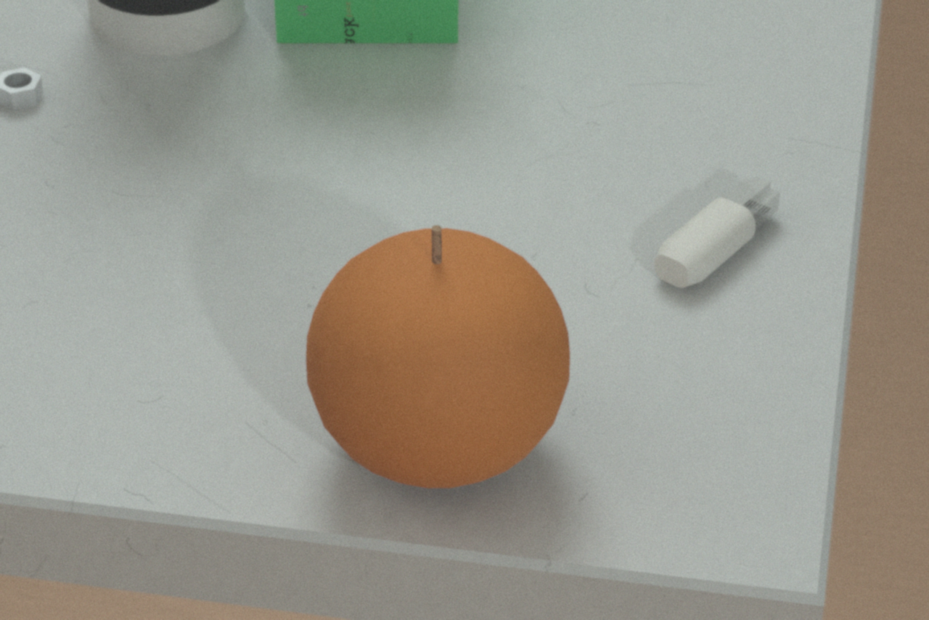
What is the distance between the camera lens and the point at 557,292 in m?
0.71

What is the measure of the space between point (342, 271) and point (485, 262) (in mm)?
37

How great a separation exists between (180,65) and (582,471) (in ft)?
0.75

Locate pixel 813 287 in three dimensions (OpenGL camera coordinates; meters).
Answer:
(0.099, 0.006, -0.711)

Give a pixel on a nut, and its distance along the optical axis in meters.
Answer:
(20,88), 0.778 meters

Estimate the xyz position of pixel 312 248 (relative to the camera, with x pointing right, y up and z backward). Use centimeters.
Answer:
(-4.4, 1.8, -72.5)

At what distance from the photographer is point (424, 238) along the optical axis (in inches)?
24.73

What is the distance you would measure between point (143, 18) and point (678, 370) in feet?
0.74

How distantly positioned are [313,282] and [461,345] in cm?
11.7

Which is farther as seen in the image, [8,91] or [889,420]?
[889,420]

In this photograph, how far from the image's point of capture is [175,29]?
2.625 ft

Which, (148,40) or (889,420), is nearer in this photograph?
(148,40)

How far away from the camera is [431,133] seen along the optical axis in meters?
0.77

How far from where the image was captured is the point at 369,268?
2.039ft

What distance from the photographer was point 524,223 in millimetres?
734

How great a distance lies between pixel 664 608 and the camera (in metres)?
0.62

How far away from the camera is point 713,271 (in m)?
0.71

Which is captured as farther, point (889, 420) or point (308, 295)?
point (889, 420)
